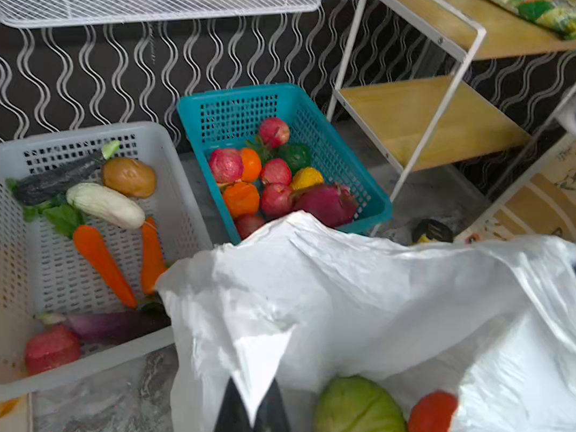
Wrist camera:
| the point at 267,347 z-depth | 8.8 centimetres |
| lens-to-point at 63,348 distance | 39.5 centimetres |
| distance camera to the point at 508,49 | 44.7 centimetres |
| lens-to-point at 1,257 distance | 42.1 centimetres |
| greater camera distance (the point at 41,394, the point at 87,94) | the point at 87,94 |
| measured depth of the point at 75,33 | 48.5 centimetres |
